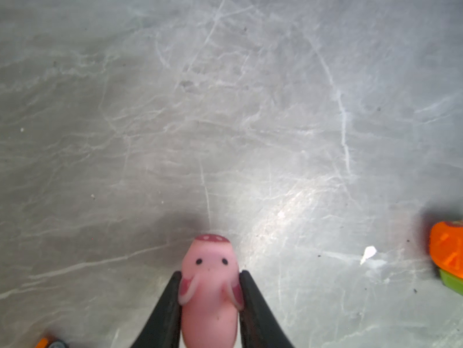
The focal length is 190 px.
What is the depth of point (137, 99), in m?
0.115
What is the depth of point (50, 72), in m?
0.111
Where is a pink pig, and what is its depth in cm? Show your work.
Position in the image: (209, 294)
Edges: (178, 291), (241, 291)
Size in pixels = 241 − 178 = 63 px
Real size ≈ 2.6 cm
Distance from the camera = focal length × real size / size in pixels = 190 × 2.6 / 63 = 7.8 cm
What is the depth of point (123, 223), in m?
0.118
